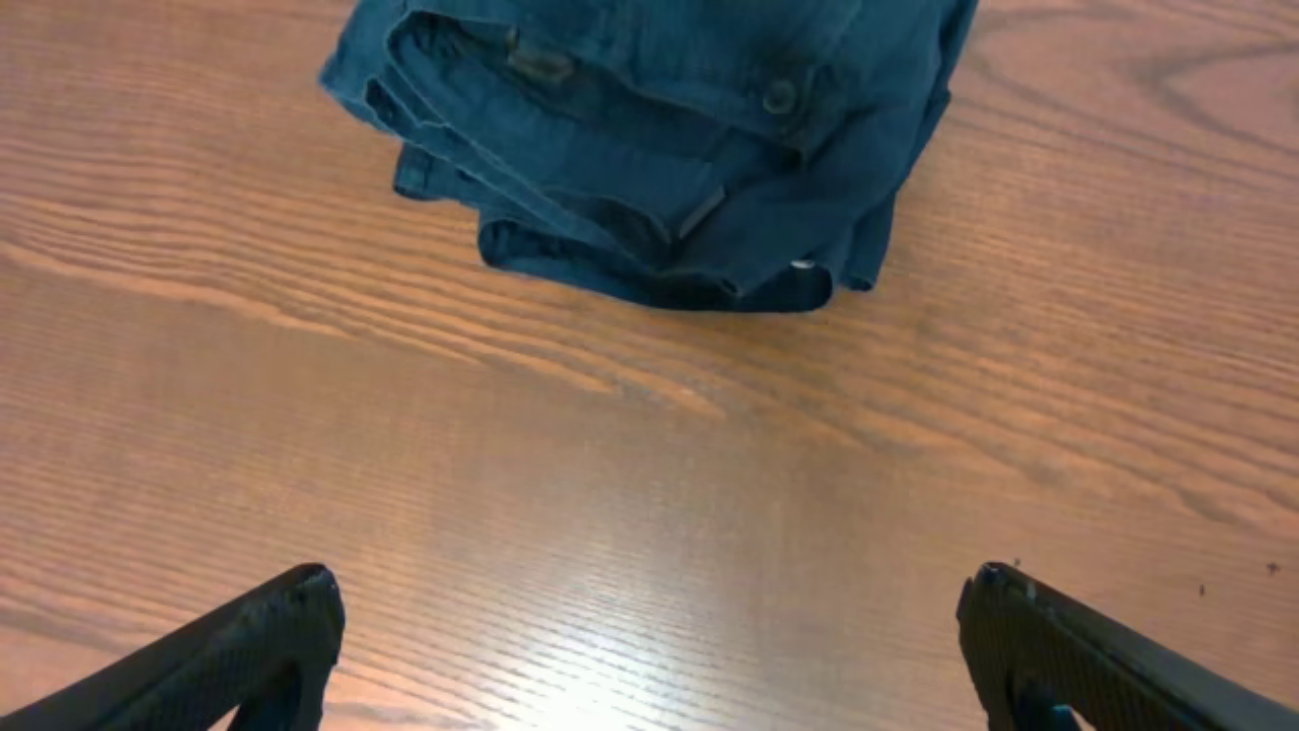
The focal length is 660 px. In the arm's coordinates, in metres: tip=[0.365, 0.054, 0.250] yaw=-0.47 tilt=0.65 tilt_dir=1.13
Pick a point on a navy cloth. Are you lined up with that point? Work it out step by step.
Navy cloth: pixel (674, 141)
Where the gripper would land if it went straight down: (661, 523)
Offset right in the image ≈ 0.006 m
Offset up in the image ≈ 0.183 m
Image right, in the arm's axes = (cos(yaw), sin(yaw)) = (cos(-0.47), sin(-0.47)) = (0.892, -0.453)
Image up, in the arm's axes = (-sin(yaw), cos(yaw)) = (0.453, 0.892)
Move = offset right × image right + offset up × image up = 0.006 × (0.892, -0.453) + 0.183 × (0.453, 0.892) = (0.088, 0.161) m
Target = tip + move = (0.365, 0.054) + (0.088, 0.161) = (0.453, 0.215) m
Distance to move = √(0.088² + 0.161²) = 0.183 m
Lined up (within 0.02 m)? 0.183 ≥ 0.02, so no
